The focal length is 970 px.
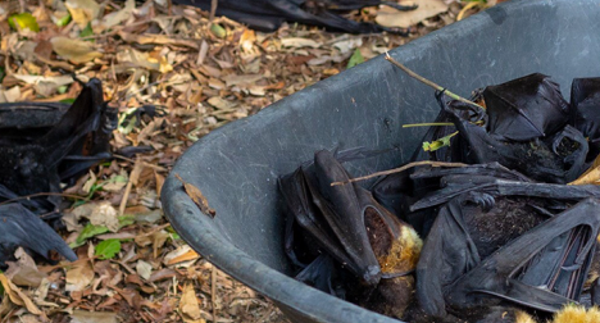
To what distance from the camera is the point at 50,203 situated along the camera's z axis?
3063 millimetres

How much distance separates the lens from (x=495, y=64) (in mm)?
2097

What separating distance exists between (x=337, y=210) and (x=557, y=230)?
363 mm

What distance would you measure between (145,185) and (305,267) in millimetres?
1601

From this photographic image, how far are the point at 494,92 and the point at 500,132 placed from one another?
3.2 inches

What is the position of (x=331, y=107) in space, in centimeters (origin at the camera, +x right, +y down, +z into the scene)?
(6, -10, 181)

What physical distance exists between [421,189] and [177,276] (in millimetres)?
1286

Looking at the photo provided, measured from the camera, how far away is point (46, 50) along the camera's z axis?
378cm

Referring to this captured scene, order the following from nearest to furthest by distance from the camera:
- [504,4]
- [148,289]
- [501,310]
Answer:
1. [501,310]
2. [504,4]
3. [148,289]

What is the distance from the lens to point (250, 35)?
12.7 feet

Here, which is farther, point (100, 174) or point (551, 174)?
point (100, 174)

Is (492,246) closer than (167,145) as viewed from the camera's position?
Yes

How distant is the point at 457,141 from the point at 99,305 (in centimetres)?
138

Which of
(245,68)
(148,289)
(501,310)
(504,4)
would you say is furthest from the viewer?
(245,68)

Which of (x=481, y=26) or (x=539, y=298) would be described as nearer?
(x=539, y=298)

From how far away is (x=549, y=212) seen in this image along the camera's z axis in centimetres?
164

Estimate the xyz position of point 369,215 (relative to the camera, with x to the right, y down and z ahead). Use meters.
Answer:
(0.12, 0.09, 1.66)

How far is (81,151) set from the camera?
3.17 metres

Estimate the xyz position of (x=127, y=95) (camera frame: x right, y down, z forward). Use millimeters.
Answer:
(-610, -234, 3565)

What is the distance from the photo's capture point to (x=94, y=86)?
3.07 m

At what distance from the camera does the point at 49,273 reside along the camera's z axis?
293 cm

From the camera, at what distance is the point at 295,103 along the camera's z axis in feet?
5.75

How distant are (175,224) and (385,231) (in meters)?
0.38
